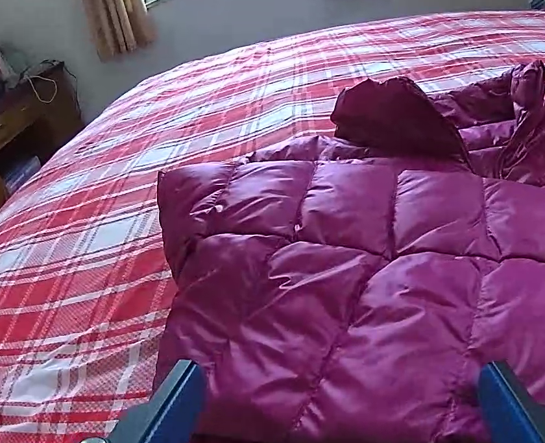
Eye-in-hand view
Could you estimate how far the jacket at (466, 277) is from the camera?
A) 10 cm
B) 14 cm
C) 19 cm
B) 14 cm
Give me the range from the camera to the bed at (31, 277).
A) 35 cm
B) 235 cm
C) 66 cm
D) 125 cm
A) 35 cm
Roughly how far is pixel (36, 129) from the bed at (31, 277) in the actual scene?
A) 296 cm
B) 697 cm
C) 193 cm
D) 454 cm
C) 193 cm
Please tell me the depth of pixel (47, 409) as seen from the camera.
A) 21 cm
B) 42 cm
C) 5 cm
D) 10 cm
A) 21 cm
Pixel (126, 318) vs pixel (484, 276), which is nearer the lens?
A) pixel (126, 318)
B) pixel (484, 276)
B) pixel (484, 276)
